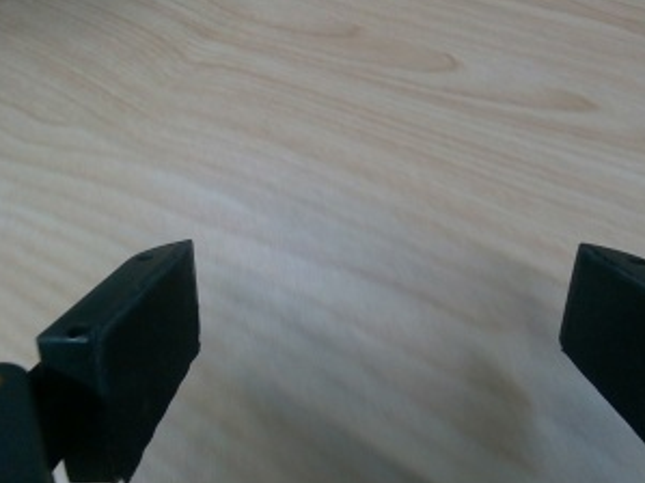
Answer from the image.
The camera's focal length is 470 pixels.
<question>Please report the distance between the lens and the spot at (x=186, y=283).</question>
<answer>9.0 centimetres from the camera.</answer>
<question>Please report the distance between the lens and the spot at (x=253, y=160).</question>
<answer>15.5 centimetres from the camera.</answer>
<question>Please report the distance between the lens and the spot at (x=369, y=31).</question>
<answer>19.0 centimetres from the camera.</answer>
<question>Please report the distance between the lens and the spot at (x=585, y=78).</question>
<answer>16.9 centimetres from the camera.</answer>
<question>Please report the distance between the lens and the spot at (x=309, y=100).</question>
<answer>16.9 centimetres from the camera.</answer>
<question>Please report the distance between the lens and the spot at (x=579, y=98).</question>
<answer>16.4 centimetres from the camera.</answer>
